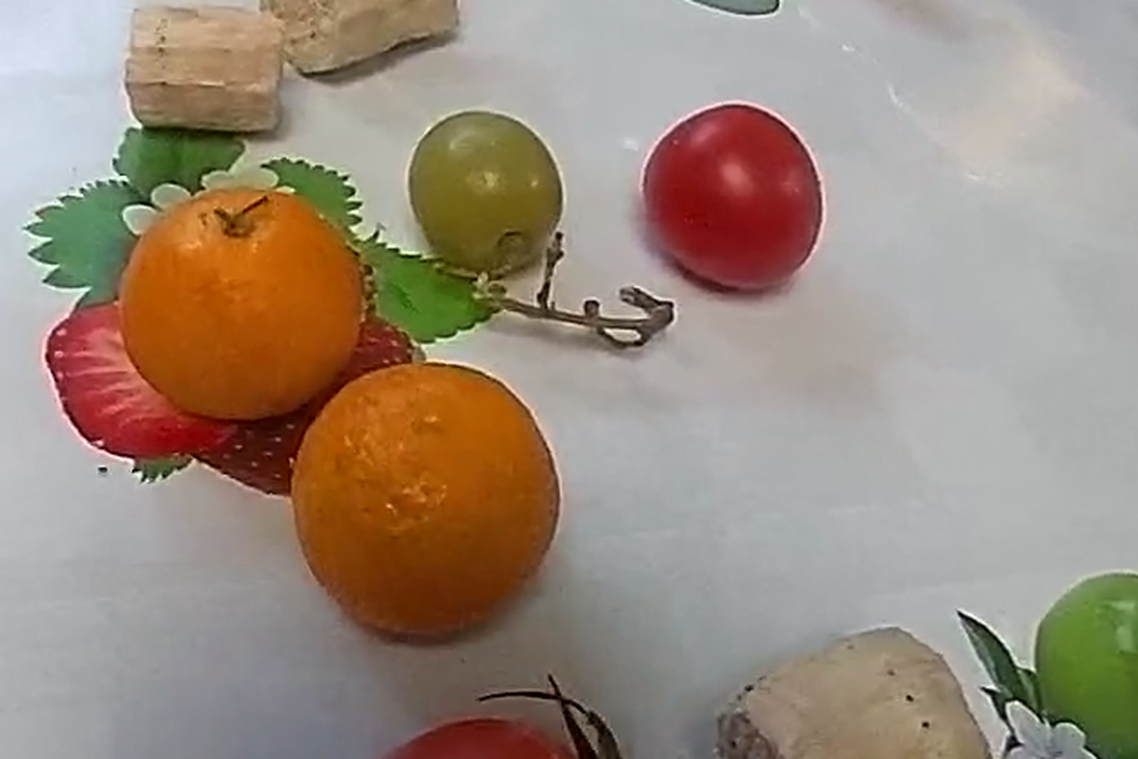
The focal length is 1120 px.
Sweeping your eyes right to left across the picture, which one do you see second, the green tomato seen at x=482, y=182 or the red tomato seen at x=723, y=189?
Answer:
the green tomato
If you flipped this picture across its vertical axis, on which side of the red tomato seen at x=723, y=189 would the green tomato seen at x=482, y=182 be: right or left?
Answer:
right
